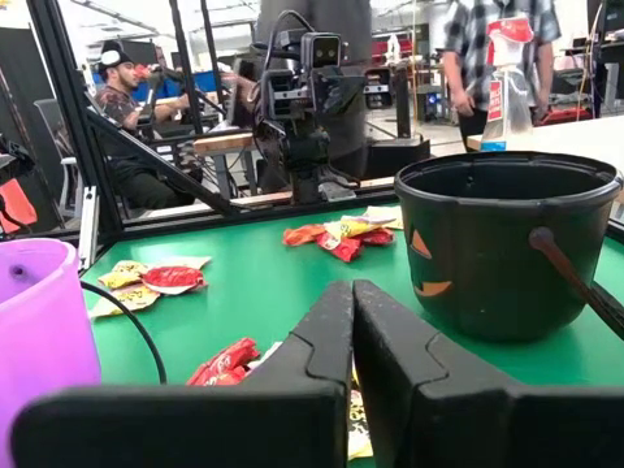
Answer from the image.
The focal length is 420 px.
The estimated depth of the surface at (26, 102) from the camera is 229.0cm.
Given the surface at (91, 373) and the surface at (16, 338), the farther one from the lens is the surface at (91, 373).
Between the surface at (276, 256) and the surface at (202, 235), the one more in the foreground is the surface at (276, 256).
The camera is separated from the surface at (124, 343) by 43.6cm.
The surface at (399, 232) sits 63.1cm from the camera.
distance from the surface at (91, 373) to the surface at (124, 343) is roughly 11.1cm
